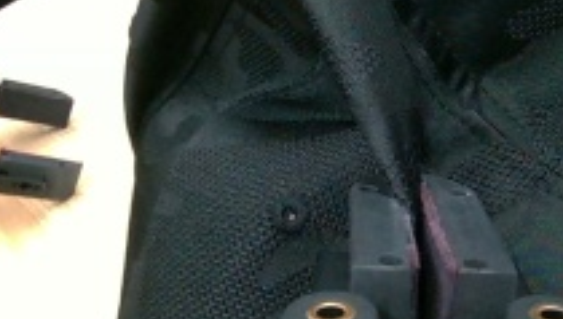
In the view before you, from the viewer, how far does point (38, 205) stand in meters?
0.348

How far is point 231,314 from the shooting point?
10.9 centimetres

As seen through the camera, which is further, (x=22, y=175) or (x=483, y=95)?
(x=22, y=175)

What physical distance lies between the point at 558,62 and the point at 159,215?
0.322 ft

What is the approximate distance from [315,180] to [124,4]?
41.4cm

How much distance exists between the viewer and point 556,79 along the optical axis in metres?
0.132

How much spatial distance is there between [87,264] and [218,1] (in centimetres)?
20.2

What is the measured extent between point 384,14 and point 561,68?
4.6 cm

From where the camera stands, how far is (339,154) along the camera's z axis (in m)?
0.121

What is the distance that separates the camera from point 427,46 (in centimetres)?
13.9

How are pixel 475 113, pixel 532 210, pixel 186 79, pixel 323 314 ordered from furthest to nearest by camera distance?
pixel 186 79 > pixel 475 113 > pixel 532 210 > pixel 323 314

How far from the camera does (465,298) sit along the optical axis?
0.247 ft

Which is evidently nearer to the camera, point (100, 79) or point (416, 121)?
point (416, 121)

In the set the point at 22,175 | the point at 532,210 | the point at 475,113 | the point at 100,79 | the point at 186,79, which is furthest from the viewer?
the point at 100,79

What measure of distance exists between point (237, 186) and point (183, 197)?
13 mm

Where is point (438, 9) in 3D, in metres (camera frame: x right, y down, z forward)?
(0.037, -0.035, 0.135)

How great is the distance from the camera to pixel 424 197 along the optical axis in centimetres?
10.2

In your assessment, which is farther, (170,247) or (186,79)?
(186,79)

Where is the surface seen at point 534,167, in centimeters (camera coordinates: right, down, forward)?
(5.5, 0.2, 12.2)

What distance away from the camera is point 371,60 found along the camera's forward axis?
0.378 feet

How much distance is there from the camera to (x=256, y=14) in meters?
0.145

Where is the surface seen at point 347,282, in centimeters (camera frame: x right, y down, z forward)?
(1.0, 1.8, 8.5)

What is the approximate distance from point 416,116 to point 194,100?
0.061m
